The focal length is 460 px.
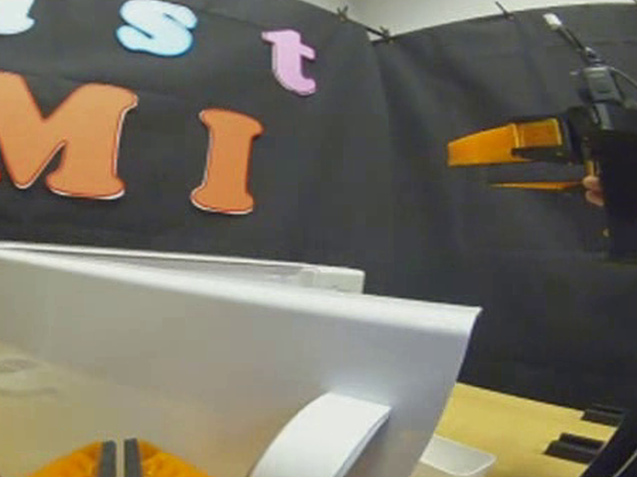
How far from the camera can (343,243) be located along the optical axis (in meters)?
1.184

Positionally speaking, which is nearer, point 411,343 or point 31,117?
point 411,343

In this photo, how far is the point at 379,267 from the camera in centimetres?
123.5

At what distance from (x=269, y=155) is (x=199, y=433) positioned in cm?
93.7

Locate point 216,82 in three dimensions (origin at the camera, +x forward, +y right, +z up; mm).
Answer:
(961, -203, 404)

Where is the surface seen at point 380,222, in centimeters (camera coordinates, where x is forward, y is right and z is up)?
(129.1, 18.1, 5.2)

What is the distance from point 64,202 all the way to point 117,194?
0.359 ft

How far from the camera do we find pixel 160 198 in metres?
0.864

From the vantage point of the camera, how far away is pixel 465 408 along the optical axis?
70.3cm

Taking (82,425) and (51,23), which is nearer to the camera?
(82,425)

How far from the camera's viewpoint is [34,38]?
27.44 inches

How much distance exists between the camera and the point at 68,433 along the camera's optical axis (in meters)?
0.198

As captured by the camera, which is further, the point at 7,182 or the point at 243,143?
the point at 243,143

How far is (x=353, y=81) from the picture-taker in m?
1.274

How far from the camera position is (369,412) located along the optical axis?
0.450ft

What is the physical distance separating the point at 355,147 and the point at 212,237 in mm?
536

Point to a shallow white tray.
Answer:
[451,466]

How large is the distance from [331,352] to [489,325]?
1.050 metres
